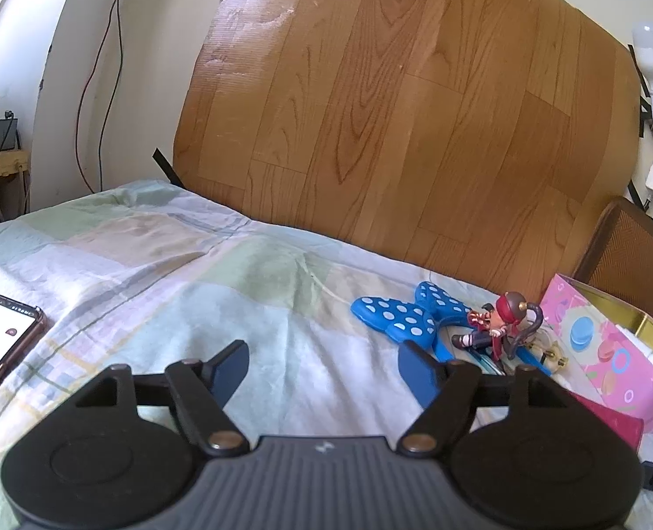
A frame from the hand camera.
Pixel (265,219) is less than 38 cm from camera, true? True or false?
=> False
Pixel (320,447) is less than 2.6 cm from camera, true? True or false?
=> False
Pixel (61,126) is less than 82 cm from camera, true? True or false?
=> True
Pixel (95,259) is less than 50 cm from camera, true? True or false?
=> True
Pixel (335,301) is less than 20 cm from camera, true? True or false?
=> False
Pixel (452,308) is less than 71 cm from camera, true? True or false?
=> True
